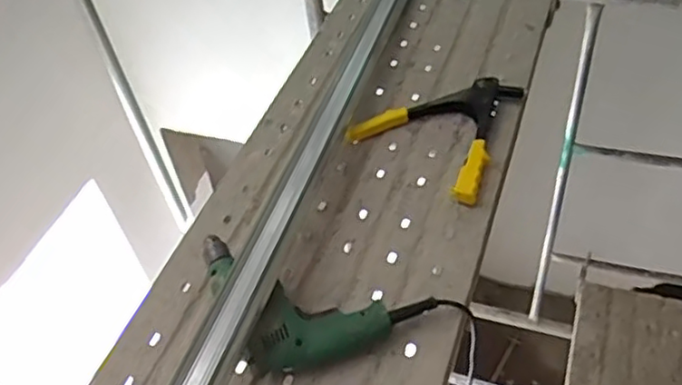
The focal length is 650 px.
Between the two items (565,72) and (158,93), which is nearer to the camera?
(565,72)

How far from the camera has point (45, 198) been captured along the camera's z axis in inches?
71.78

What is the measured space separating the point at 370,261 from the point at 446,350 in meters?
0.164

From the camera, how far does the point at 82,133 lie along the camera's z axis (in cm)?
181.8

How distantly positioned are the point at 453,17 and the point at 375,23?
152 millimetres

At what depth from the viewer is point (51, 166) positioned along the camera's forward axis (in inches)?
71.03

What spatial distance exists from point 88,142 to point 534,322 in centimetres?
140.8

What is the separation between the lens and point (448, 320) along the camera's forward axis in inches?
30.65

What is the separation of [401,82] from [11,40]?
1077 mm

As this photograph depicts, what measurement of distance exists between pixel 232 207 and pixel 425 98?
369 millimetres

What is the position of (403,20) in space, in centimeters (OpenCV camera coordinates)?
(11.1, -30.8, 117.3)

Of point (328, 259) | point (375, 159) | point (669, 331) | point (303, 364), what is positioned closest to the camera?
point (303, 364)

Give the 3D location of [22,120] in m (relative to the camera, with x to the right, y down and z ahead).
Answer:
(-0.841, -0.190, 1.724)

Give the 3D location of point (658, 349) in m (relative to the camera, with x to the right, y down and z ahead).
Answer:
(0.762, 0.375, 1.566)

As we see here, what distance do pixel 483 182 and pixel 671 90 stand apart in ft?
2.388

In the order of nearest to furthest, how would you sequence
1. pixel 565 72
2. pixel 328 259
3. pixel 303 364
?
pixel 303 364 → pixel 328 259 → pixel 565 72

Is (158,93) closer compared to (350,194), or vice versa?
(350,194)

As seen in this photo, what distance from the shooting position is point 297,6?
5.784 feet

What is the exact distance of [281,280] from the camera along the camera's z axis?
82.2cm

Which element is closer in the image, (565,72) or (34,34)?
(565,72)

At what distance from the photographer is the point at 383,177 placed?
967mm

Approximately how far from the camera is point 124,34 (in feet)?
6.436

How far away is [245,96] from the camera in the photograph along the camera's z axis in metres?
2.077
